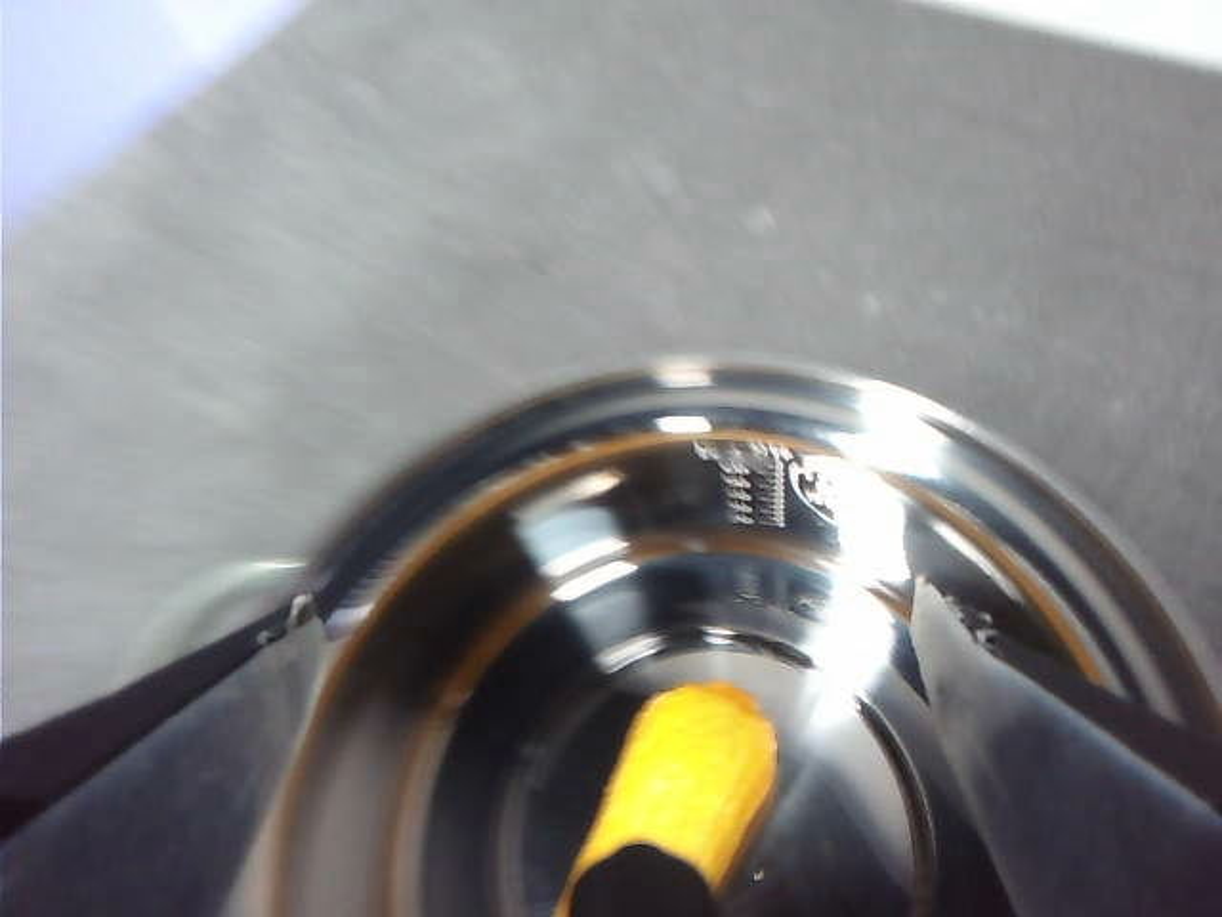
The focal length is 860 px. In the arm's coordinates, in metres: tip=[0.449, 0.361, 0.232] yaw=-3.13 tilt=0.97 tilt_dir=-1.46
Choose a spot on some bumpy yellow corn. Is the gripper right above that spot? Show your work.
Bumpy yellow corn: pixel (690, 788)
Spot straight below the gripper: (680, 799)
Offset right in the picture ≈ 0.003 m
Offset up in the picture ≈ 0.003 m
Picture right, in the arm's axes = (cos(yaw), sin(yaw)) = (cos(-3.13), sin(-3.13)) = (-1.000, -0.012)
Picture up, in the arm's axes = (-sin(yaw), cos(yaw)) = (0.012, -1.000)
Move = offset right × picture right + offset up × picture up = 0.003 × (-1.000, -0.012) + 0.003 × (0.012, -1.000) = (-0.003, -0.003) m
New position = tip + move = (0.449, 0.361) + (-0.003, -0.003) = (0.446, 0.358) m
Distance to move = √((-0.003)² + (-0.003)²) = 0.004 m
Lined up (within 0.02 m)? 0.004 < 0.02, so yes
